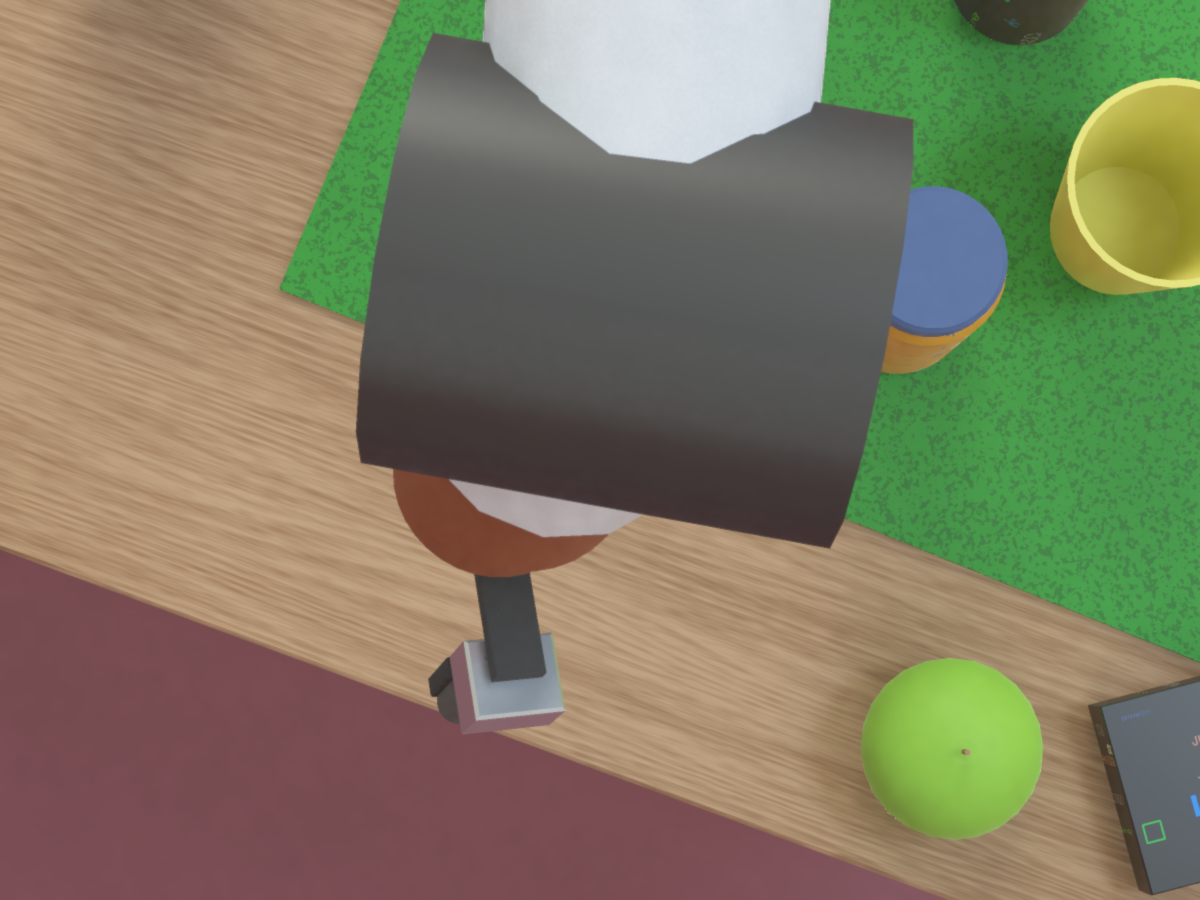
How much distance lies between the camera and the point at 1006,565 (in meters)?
1.127

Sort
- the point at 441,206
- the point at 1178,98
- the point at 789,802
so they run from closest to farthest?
the point at 441,206, the point at 1178,98, the point at 789,802

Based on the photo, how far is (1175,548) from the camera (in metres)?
1.128

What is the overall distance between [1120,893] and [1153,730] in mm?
82

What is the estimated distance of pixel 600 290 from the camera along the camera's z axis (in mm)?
528

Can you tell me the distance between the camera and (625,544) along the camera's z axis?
44.49 inches

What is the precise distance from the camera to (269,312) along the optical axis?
1.139 metres

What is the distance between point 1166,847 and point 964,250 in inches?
11.55

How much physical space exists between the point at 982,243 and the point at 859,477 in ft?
0.528

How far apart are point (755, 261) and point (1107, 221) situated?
0.645 metres

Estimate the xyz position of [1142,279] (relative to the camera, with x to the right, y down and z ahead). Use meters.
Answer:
(0.231, -0.072, 1.026)

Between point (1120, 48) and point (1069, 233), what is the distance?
0.134 meters

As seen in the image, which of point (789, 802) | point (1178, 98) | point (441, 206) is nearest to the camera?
point (441, 206)

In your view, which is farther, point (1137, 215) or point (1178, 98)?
point (1137, 215)

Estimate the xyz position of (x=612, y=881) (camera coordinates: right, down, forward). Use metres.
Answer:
(0.011, 0.364, 2.034)

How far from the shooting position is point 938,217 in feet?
3.315

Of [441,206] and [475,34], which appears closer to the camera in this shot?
[441,206]

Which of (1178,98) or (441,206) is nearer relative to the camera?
(441,206)

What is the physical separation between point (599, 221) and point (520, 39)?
49 millimetres

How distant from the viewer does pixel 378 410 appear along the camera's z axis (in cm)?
54.7

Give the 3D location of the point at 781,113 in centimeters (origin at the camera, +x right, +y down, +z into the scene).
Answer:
(4.1, -7.6, 54.7)

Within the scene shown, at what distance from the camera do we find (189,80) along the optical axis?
114.8cm

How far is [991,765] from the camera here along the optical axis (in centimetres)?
104.9
